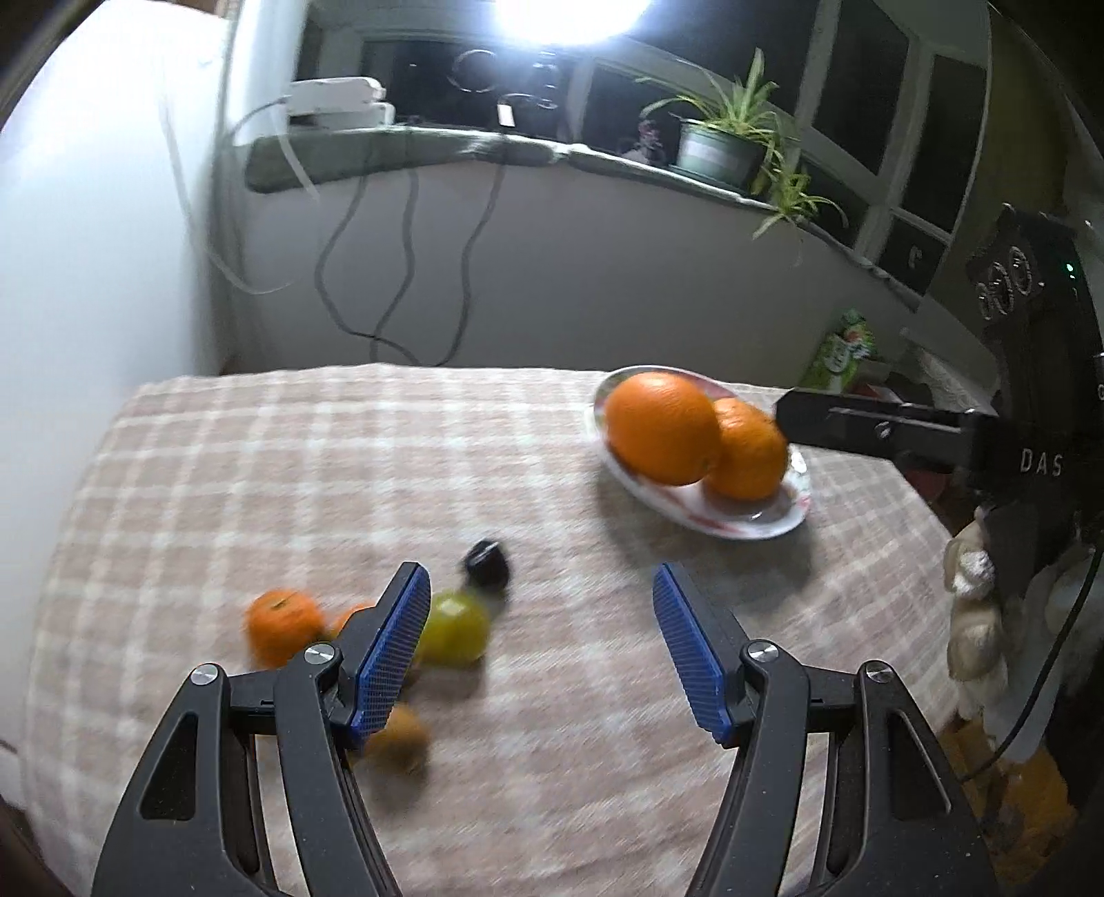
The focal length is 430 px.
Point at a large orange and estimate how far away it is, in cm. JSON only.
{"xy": [661, 421], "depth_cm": 22.8}
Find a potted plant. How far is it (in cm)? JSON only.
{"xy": [726, 144], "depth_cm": 52.2}
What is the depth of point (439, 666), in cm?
17.2
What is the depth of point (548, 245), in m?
0.56
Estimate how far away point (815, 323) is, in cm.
78.4
